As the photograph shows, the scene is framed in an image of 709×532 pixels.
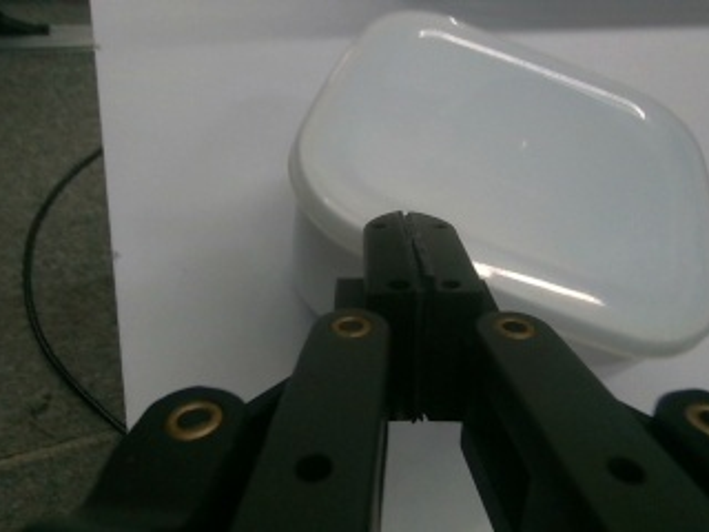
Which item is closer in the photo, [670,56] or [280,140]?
[280,140]

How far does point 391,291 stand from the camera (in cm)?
8.6

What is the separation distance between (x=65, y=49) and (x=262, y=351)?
1387 mm

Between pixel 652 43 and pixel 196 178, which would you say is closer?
pixel 196 178

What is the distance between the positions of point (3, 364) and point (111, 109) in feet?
2.675

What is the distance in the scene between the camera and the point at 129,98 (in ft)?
0.704

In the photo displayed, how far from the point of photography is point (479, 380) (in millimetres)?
77

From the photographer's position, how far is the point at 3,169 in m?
1.008

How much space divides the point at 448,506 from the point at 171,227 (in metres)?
0.136

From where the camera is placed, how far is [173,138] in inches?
8.14

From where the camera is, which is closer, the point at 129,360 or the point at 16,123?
the point at 129,360

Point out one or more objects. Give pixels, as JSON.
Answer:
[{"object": "white container lid", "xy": [523, 167]}]

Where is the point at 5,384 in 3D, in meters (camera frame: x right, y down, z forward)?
(-0.574, 0.195, 0.807)

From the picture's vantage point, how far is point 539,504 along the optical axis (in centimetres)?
5.6

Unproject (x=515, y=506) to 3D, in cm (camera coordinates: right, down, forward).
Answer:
(2.2, 3.3, 6.5)

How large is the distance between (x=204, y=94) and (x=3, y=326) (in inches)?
33.42

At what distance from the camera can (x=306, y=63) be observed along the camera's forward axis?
0.814 feet

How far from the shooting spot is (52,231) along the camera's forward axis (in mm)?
954
